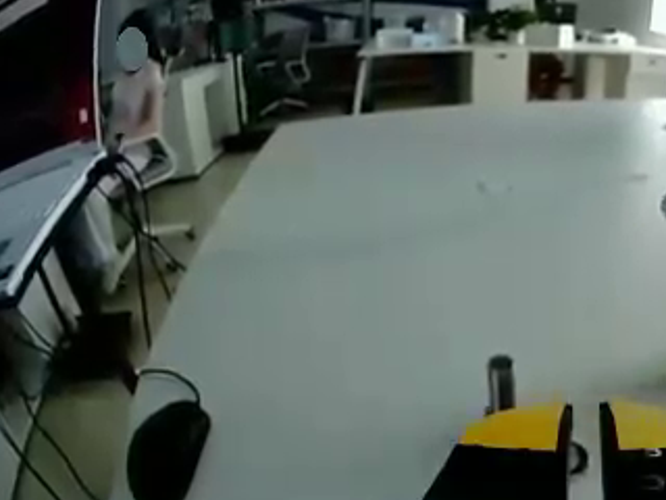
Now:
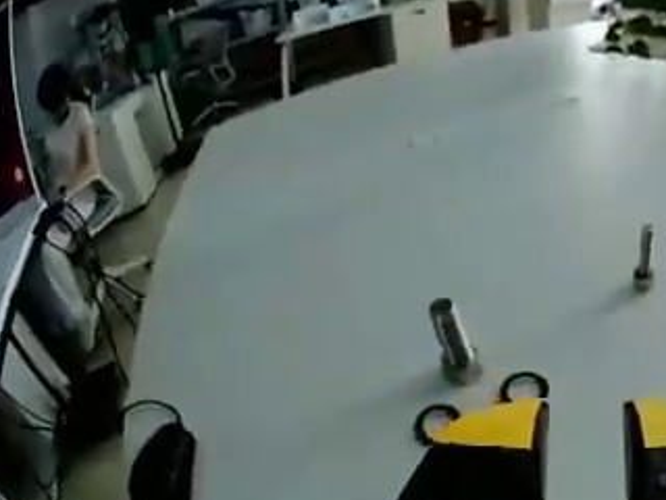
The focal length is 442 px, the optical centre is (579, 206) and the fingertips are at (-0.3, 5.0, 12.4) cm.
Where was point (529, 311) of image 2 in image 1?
[578, 378]
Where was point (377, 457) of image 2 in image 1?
[399, 479]
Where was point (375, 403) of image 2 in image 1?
[406, 432]
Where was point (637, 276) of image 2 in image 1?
out of view
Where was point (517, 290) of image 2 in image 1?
[568, 356]
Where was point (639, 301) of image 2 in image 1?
out of view
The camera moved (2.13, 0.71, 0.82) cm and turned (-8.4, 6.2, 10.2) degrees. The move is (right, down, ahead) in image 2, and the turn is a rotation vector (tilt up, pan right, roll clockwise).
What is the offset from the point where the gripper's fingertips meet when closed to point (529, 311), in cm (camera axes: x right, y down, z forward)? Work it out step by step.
Same point in image 1: (578, 378)
Lens distortion: too large to triangulate
Depth by eye ≈ 35.5 cm
Right of the camera ≈ -4.1 cm
Down from the camera ≈ 8.6 cm
From the fingertips = (right, down, depth) - fingertips = (-4.1, 8.6, 35.5) - (-0.3, 5.0, 12.4) = (-3.8, 3.6, 23.1) cm
Is that point where the fingertips would close? no
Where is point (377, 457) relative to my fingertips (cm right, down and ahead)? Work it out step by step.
Same point in image 1: (399, 479)
Lens distortion: too large to triangulate
Depth by eye ≈ 23.9 cm
Right of the camera ≈ -13.6 cm
Down from the camera ≈ 16.8 cm
From the fingertips = (right, down, depth) - fingertips = (-13.6, 16.8, 23.9) - (-0.3, 5.0, 12.4) = (-13.3, 11.8, 11.5) cm
Is that point where the fingertips would close? no
